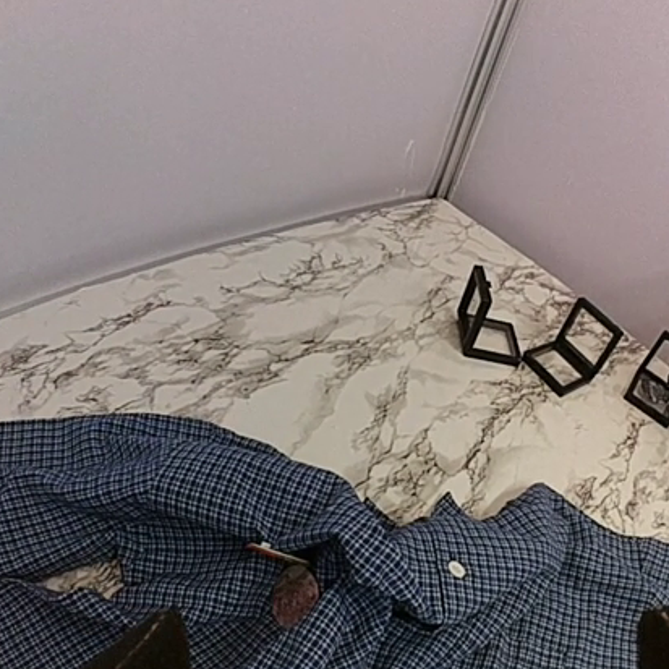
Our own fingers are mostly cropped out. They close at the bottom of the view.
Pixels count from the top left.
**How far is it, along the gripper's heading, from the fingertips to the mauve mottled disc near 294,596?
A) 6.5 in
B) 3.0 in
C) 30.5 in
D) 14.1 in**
A) 6.5 in

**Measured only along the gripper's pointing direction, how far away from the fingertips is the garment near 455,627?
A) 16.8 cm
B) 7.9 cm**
A) 16.8 cm

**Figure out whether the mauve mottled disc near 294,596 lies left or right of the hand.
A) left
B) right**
A) left

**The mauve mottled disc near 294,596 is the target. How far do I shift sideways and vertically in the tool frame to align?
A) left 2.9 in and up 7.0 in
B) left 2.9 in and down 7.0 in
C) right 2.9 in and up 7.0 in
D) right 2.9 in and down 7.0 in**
B) left 2.9 in and down 7.0 in

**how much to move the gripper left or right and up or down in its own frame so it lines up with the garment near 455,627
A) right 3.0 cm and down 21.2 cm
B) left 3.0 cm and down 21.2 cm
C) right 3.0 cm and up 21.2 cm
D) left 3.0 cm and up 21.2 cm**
A) right 3.0 cm and down 21.2 cm

